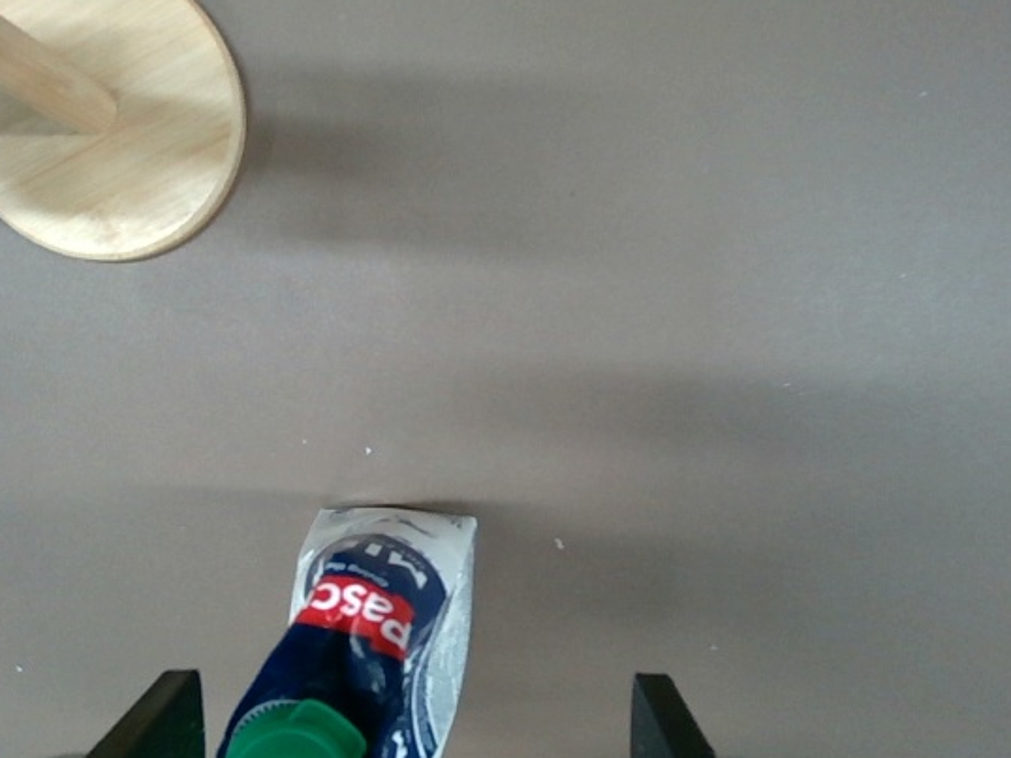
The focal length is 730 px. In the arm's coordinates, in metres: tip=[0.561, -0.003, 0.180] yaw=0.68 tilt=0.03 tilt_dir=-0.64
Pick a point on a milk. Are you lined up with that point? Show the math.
Milk: pixel (348, 704)
Going straight down, the gripper lands at: (423, 653)
Offset right in the image ~ -0.016 m
Offset up in the image ~ 0.000 m
Image right, in the arm's axes = (cos(yaw), sin(yaw)) = (cos(0.68), sin(0.68)) = (0.778, 0.629)
Image up, in the arm's axes = (-sin(yaw), cos(yaw)) = (-0.629, 0.778)
Move = offset right * image right + offset up * image up = -0.016 * (0.778, 0.629) + 0.000 * (-0.629, 0.778) = (-0.012, -0.010) m
Goal = tip + move = (0.561, -0.003) + (-0.012, -0.010) = (0.549, -0.013) m
Length of the move = sqrt((-0.012)**2 + (-0.010)**2) = 0.016 m
Lined up (within 0.02 m)? 0.016 < 0.02, so yes
